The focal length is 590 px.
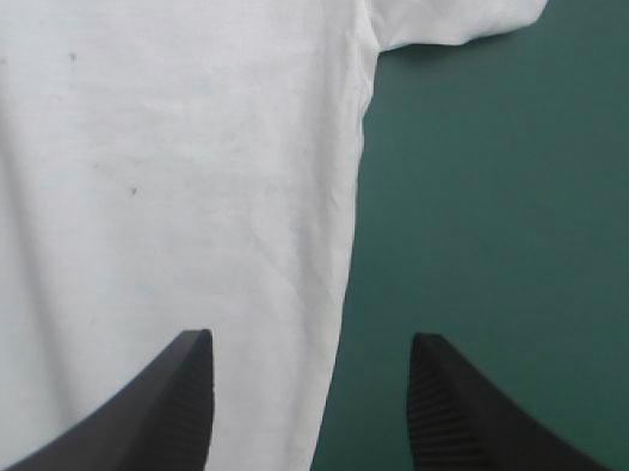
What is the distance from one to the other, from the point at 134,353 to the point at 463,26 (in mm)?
183

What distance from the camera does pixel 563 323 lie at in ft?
0.811

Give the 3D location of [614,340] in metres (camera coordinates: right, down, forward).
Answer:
(0.124, 0.043, 0.249)

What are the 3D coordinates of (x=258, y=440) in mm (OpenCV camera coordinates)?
(-22, 79, 230)

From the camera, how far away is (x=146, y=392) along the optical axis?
0.092m

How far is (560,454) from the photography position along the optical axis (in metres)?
0.079

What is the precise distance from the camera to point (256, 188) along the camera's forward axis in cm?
22.3

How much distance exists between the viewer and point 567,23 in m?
0.241

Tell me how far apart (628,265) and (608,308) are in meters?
0.020

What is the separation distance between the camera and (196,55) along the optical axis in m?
0.223

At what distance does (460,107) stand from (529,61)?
0.112ft

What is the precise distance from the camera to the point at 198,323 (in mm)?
231

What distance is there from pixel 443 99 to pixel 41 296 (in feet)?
0.575

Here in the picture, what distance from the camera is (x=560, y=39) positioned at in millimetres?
241

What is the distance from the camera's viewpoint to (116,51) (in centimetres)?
22.5

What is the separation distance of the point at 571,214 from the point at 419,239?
0.064 m

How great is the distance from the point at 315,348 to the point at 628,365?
0.131 meters

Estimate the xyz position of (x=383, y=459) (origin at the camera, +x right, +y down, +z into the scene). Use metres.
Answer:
(0.028, 0.091, 0.244)
